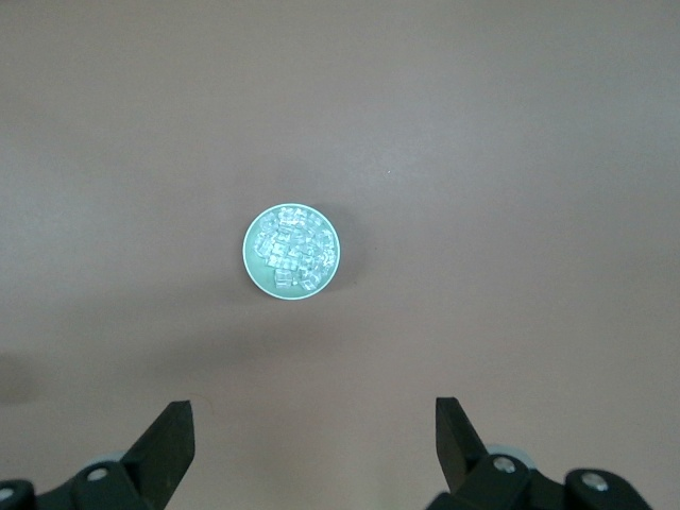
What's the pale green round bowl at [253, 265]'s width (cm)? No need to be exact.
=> About 14 cm
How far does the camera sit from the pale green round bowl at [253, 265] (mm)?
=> About 584 mm
